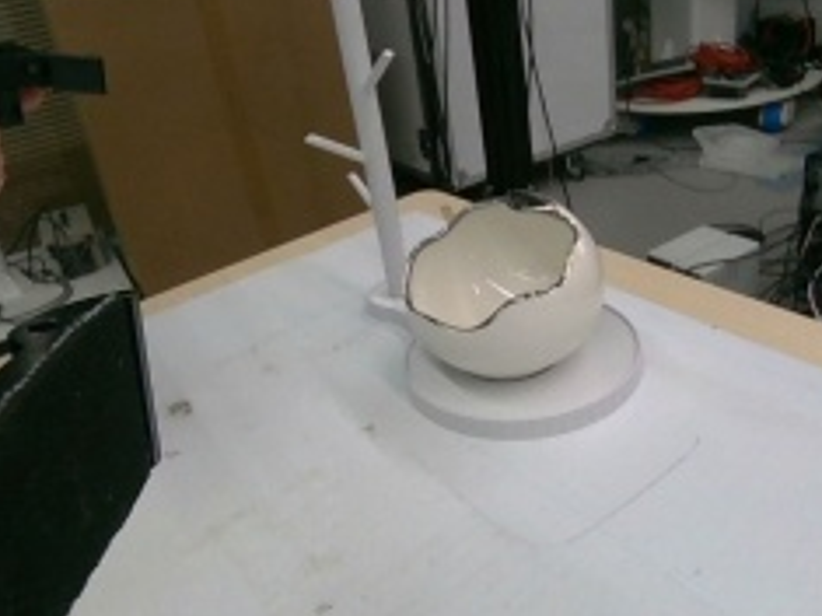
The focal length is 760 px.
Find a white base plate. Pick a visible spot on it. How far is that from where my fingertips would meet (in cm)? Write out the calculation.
Where the fingertips would meet: pixel (489, 330), depth ≈ 11.2 cm
White base plate: pixel (540, 404), depth ≈ 48.2 cm
Forward = object depth − fingertip depth = 48.2 − 11.2 = 37.0 cm
Right of the fingertips ≈ 6.1 cm
Down from the fingertips ≈ 6.8 cm
Total distance = √(forward² + right² + down²) = √(37.0² + 6.1² + 6.8²) = 38.1 cm
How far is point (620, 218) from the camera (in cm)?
231.0
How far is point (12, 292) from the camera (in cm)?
220.6
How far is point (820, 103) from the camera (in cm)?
293.7
